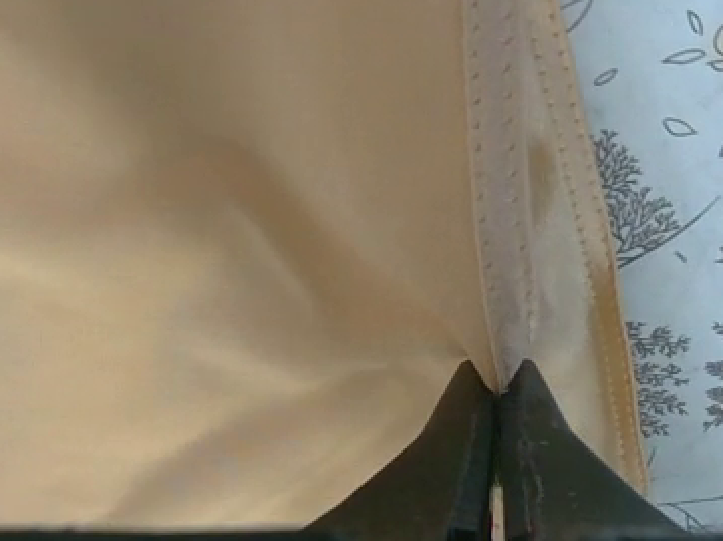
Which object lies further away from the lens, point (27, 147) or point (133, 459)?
point (133, 459)

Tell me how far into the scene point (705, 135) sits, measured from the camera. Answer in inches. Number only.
6.4

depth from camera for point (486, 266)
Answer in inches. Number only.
6.3

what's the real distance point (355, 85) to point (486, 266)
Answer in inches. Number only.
1.6

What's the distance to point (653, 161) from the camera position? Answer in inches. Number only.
6.6

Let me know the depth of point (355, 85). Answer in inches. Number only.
6.2

